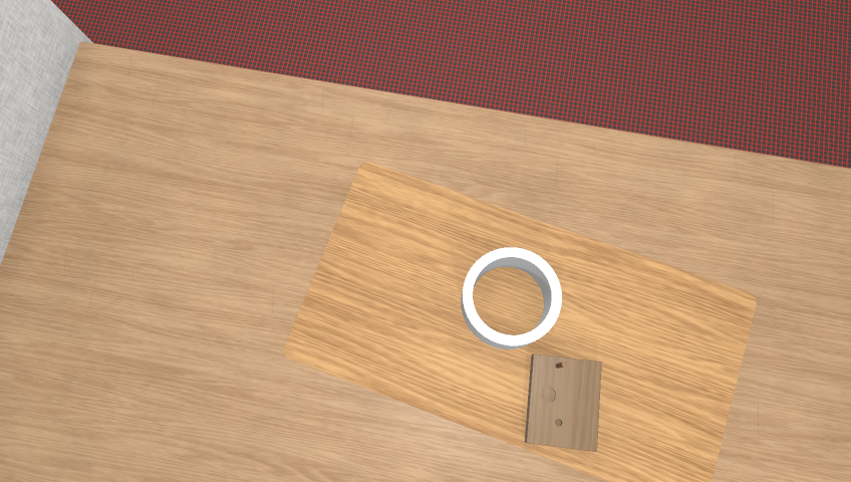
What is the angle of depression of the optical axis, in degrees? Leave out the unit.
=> 76
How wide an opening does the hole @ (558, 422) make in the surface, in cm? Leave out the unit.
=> 0.7
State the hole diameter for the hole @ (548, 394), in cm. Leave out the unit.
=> 1.4
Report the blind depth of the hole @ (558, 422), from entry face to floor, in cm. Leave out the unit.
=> 0.7
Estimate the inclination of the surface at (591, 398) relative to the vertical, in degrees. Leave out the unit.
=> 90
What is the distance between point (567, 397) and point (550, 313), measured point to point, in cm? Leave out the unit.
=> 8.6
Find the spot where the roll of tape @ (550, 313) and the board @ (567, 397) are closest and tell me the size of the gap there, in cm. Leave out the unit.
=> 1.0
